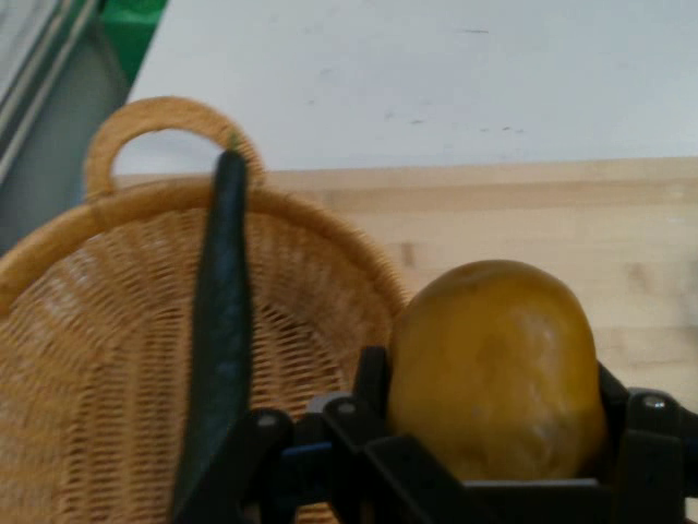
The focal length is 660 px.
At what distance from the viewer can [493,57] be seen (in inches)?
23.50

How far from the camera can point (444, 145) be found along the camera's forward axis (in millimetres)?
544

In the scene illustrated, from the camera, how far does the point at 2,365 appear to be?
1.274 feet

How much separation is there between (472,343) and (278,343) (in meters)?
0.286

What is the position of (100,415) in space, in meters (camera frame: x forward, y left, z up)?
(0.404, 0.151, -0.093)

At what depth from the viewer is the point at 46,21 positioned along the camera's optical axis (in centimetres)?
71.0

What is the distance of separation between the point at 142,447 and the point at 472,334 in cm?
30.2

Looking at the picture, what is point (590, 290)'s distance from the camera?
1.458 feet

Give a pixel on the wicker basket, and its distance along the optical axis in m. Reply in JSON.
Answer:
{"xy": [97, 360], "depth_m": 0.421}

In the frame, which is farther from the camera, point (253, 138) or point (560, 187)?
point (253, 138)

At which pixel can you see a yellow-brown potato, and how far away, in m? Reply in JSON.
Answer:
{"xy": [496, 370], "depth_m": 0.143}

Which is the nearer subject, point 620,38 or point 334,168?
point 334,168

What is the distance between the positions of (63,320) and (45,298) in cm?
1.9

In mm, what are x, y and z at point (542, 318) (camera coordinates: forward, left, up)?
(149, -43, -13)

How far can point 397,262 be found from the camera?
18.20 inches

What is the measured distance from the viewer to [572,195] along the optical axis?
487mm

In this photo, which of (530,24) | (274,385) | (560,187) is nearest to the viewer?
(274,385)

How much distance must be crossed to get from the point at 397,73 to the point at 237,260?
300 millimetres

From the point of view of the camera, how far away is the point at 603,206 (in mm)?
481
